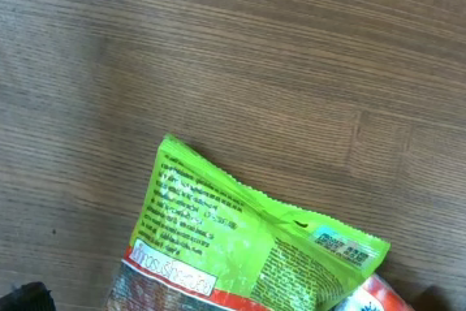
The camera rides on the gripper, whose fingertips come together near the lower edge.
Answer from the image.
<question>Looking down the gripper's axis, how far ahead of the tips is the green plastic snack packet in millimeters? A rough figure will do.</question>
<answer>About 104 mm</answer>
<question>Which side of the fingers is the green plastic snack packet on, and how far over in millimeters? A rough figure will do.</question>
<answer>Left: 13 mm</answer>
